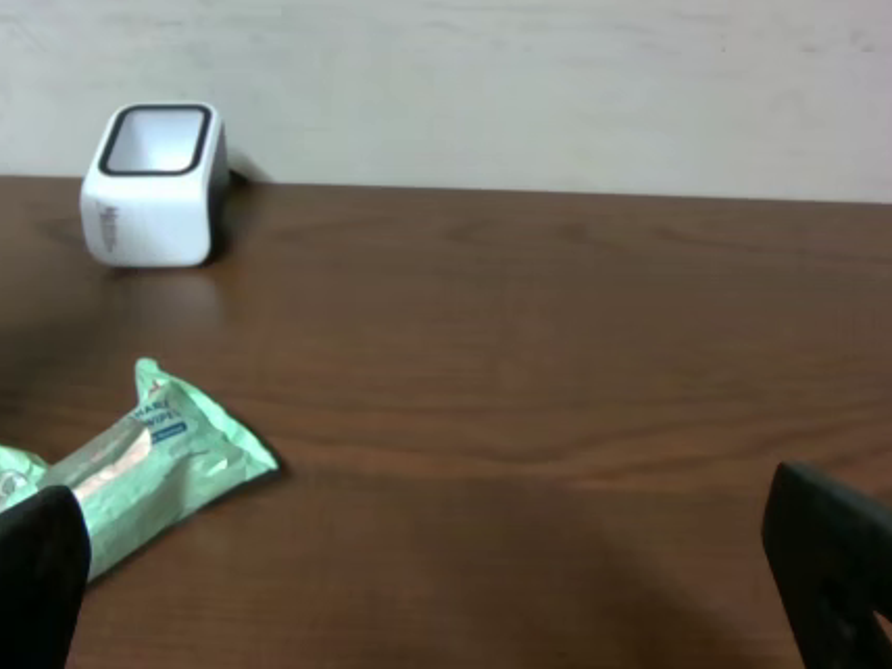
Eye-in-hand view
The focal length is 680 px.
Query: Tell me: right or left, which direction moves the gripper toward the white scanner near (157, 178)?
Result: Left.
Query: Horizontally in the frame, is the hand to the right or left of the green packet near (176, 453)?
Result: Right.
Query: Does forward motion of 6 inches put the gripper's fingertips on the far side of the point level with the white scanner near (157, 178)? True or false?
Result: False.
Query: With the camera as the reference point, is the white scanner near (157, 178) farther or closer than the green packet near (176, 453)?
Result: Farther.
Query: On the screen, to get to the white scanner near (157, 178), which vertical direction does the green packet near (176, 453) need to take?
Result: Up.
